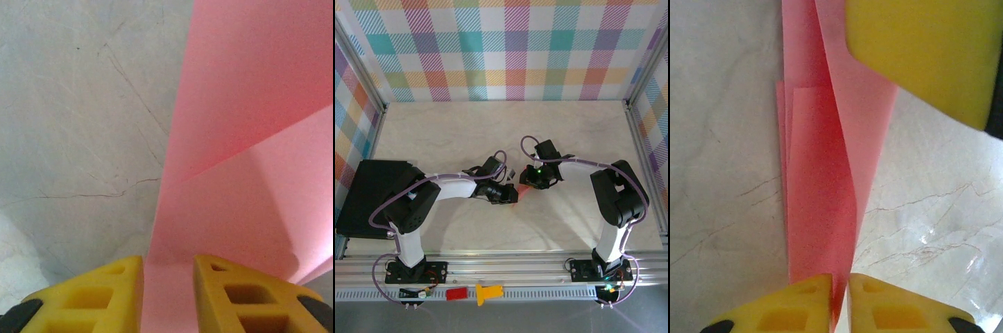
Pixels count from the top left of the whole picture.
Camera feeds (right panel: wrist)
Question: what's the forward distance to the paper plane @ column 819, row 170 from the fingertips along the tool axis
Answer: 1.4 cm

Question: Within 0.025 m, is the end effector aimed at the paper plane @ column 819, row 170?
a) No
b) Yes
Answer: a

